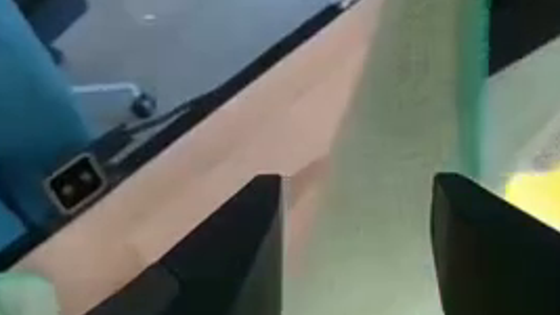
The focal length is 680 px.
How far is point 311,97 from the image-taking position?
0.618 metres

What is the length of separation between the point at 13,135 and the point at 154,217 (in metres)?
0.388

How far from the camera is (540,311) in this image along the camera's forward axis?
0.070 meters

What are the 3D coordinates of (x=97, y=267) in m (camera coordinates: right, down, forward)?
(-0.142, 0.085, 0.546)

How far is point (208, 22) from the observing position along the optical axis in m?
1.983

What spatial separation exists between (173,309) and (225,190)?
506 millimetres

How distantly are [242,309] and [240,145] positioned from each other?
1.728ft

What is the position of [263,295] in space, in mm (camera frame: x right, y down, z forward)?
(-2, 17, 86)

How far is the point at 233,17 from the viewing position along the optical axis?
197.6cm

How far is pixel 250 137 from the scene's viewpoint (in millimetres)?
600

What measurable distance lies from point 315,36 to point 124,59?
4.490ft

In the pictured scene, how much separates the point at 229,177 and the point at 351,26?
205 millimetres

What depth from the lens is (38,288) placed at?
1.718ft

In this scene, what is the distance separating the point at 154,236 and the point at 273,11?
4.887 feet

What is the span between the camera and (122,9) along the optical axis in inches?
82.12

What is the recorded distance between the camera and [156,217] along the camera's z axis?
564mm

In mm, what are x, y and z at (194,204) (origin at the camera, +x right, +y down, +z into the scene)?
(-70, 37, 567)

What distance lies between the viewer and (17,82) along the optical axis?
840mm
